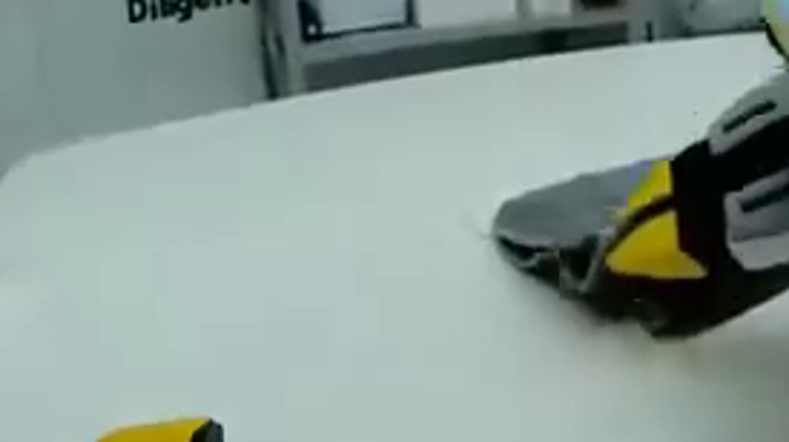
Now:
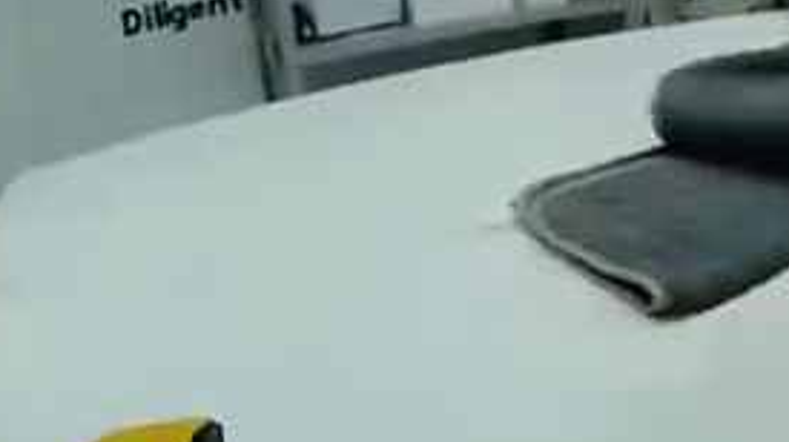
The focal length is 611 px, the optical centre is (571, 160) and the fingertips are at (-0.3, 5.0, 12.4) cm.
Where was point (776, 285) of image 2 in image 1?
[773, 307]
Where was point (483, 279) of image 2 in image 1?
[479, 289]
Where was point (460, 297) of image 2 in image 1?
[460, 305]
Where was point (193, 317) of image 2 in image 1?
[198, 314]
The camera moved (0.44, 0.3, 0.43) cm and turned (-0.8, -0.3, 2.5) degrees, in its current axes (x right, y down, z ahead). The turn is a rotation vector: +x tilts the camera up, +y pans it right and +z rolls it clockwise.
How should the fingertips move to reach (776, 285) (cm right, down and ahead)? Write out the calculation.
Same point in image 1: (773, 307)
Lens distortion: small
Without the rotation = (773, 307) rotated by (0.8, 0.3, -2.5) degrees = (782, 289)
Parallax in x = 782 - 776 = 6 px, too small to triangulate
Depth ~ 29.1 cm
Right of the camera ~ 10.3 cm
Down from the camera ~ 6.3 cm
Offset = (right, down, depth) - fingertips = (10.3, 6.3, 29.1) - (-0.3, 5.0, 12.4) = (10.6, 1.3, 16.7) cm
Would closing now pinch that exact spot? no
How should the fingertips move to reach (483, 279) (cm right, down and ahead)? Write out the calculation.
Same point in image 1: (479, 289)
Lens distortion: small
Without the rotation = (479, 289) rotated by (0.8, 0.3, -2.5) degrees = (488, 284)
Parallax in x = 488 - 483 = 5 px, too small to triangulate
Depth ~ 32.1 cm
Right of the camera ~ -4.7 cm
Down from the camera ~ 6.4 cm
Offset = (right, down, depth) - fingertips = (-4.7, 6.4, 32.1) - (-0.3, 5.0, 12.4) = (-4.4, 1.4, 19.7) cm
Would closing now pinch that exact spot? no
